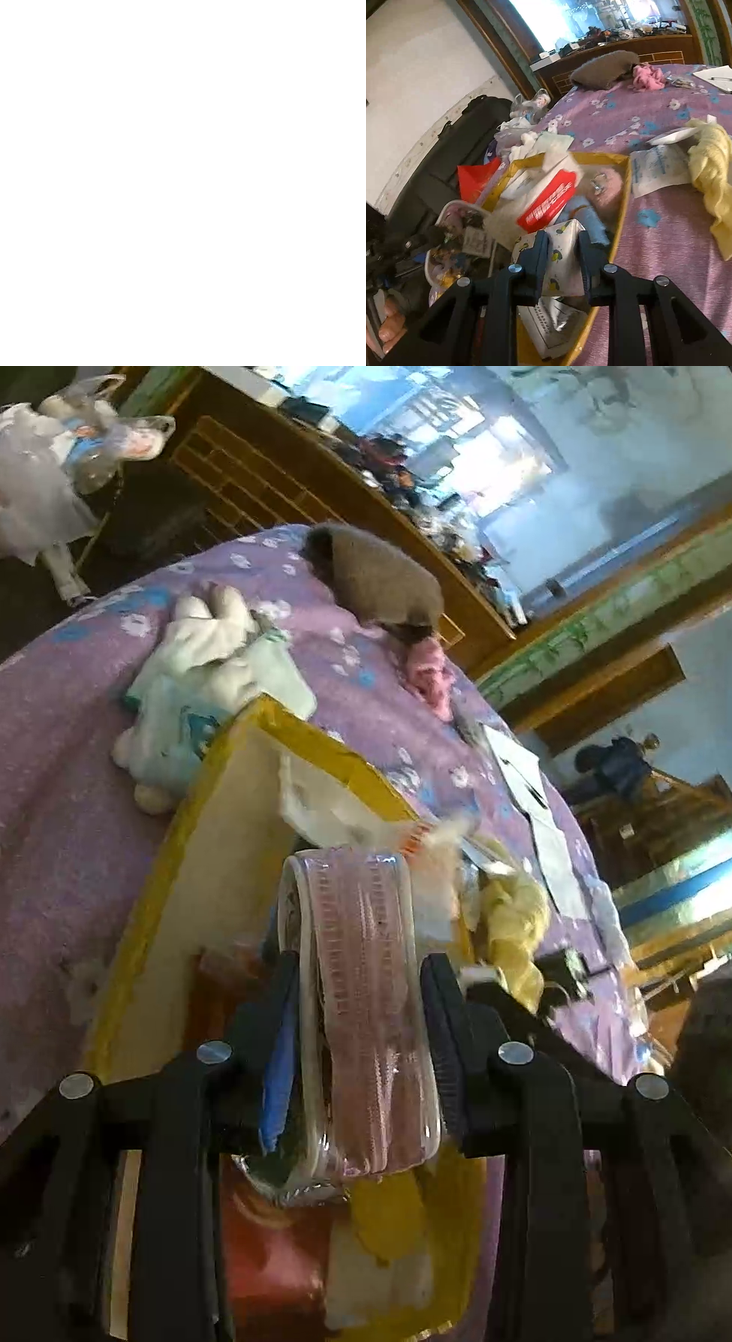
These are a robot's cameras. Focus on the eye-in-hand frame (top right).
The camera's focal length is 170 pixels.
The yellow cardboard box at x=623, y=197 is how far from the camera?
15.2 centimetres

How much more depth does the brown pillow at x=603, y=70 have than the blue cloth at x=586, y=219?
26.1 centimetres

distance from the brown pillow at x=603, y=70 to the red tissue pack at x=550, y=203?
45.6 centimetres

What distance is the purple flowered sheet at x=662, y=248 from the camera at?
13.0 centimetres

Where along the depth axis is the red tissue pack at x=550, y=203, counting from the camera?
16.4 centimetres

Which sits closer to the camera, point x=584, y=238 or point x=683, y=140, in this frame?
Point x=584, y=238

